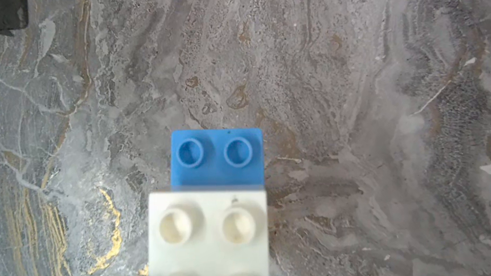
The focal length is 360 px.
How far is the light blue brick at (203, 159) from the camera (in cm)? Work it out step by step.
Physical size ≈ 2.9 cm
Edge pixels: (171, 160), (263, 159)
Apparent size = √((263 − 171)² + (160 − 159)²) = 92 px
Distance from the camera = focal length × physical size ÷ apparent size = 360 × 2.9 ÷ 92 = 11.3 cm
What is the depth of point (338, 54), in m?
0.235
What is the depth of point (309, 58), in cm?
23.8
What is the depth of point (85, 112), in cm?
25.5
